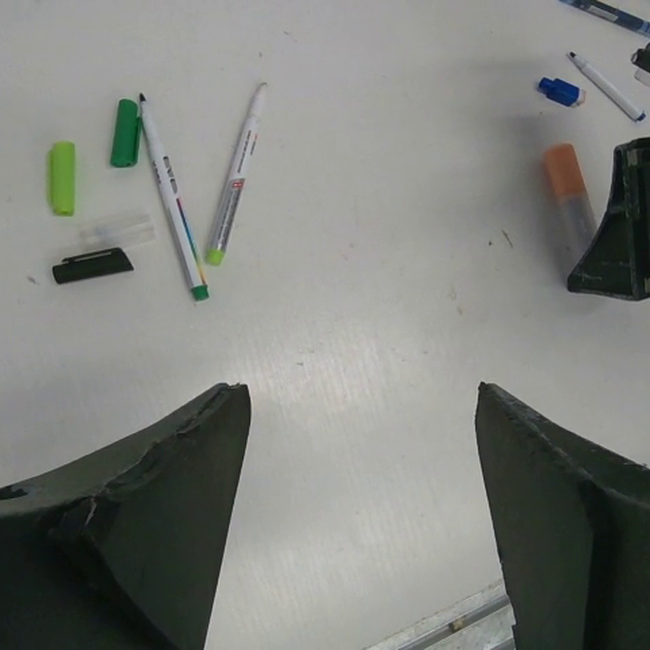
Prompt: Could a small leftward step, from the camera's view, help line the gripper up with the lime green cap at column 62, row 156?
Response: yes

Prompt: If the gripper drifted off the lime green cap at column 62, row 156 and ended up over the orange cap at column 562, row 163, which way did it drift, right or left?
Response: right

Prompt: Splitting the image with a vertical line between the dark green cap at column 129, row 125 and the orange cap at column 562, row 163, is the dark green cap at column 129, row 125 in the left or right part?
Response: left

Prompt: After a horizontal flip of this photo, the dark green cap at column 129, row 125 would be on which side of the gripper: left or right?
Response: right

